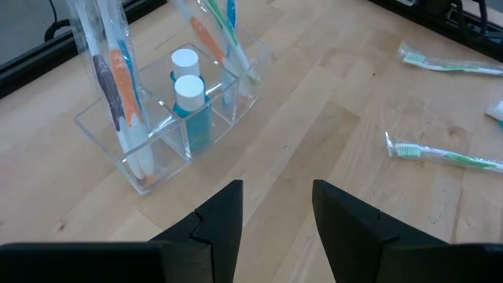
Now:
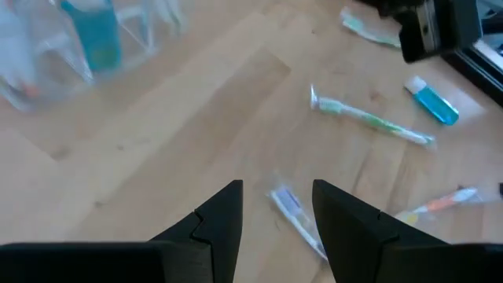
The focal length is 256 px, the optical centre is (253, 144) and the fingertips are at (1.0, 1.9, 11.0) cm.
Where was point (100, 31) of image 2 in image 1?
[200, 121]
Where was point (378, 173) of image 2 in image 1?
[477, 216]
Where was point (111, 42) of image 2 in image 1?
[207, 128]
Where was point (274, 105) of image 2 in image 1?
[351, 158]
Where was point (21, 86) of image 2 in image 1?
[143, 175]
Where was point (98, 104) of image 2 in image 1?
[199, 181]
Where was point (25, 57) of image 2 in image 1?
[147, 153]
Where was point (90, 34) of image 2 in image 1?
[193, 125]
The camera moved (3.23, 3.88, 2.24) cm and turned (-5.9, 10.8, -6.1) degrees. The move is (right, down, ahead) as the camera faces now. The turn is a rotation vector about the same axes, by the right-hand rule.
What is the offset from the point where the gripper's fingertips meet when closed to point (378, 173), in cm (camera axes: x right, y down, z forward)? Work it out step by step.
Same point in image 1: (477, 216)
Lens distortion: small, but the shift is too small to rely on once the turn is undone
Estimated depth ≈ 30.9 cm
Right of the camera = (x − centre x) × depth / focal length = (378 − 253) × 30.9 / 256 = 15.1 cm
Down from the camera = (y − centre y) × depth / focal length = (173 − 144) × 30.9 / 256 = 3.5 cm
From the fingertips = (right, down, depth) − fingertips = (15.1, 3.5, 30.9) − (1.0, 1.9, 11.0) = (14.1, 1.6, 19.9) cm
Would closing now pinch that exact spot? no
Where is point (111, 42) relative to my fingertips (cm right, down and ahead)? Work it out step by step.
Same point in image 1: (207, 128)
Lens distortion: small
Without the rotation = (207, 128) rotated by (5.9, -10.8, 6.1) degrees = (157, 92)
Disparity in y = 92 − 42 = 50 px
Pixels from centre = 92 − 144 = -52 px
Depth = (focal length × move down − pixels from centre × move ahead) / disparity = (256 × 3.88 − (-52) × 2.24) / 50 = (993.28 − (-116.48)) / 50 = 1109.76 / 50 = 22.2 cm
Right of the camera ≈ -12.5 cm
Down from the camera ≈ -9.0 cm
From the fingertips = (right, down, depth) − fingertips = (-12.5, -9.0, 22.2) − (1.0, 1.9, 11.0) = (-13.5, -10.9, 11.2) cm
Would closing now pinch that exact spot? no
